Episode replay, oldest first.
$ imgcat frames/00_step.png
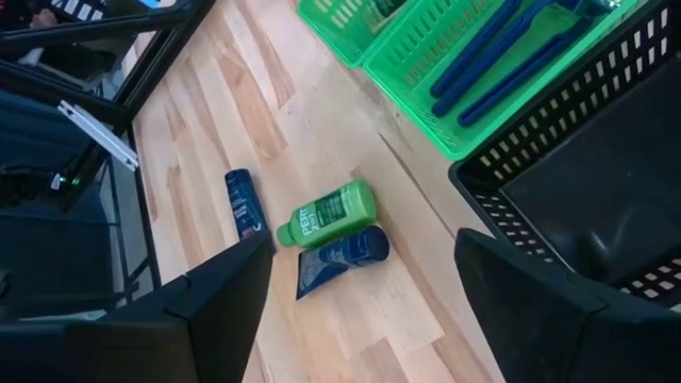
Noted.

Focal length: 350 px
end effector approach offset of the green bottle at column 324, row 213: 18 centimetres
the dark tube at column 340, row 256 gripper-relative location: 1 centimetre to the left, 9 centimetres down and 14 centimetres forward
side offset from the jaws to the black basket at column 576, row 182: 14 centimetres to the right
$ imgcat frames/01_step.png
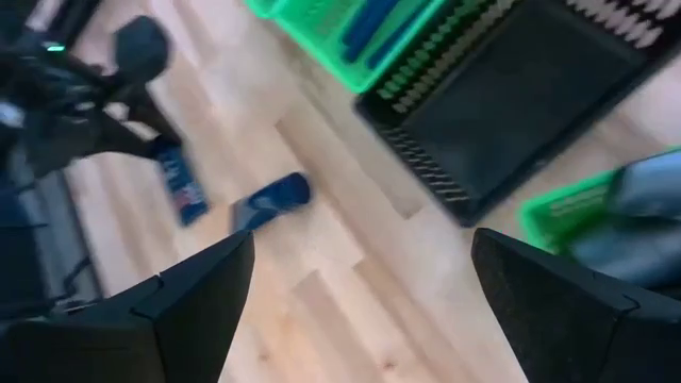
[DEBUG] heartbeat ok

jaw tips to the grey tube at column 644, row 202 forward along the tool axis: 3 centimetres
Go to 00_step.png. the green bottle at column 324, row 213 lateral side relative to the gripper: Left
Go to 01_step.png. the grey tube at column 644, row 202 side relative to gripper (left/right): Right
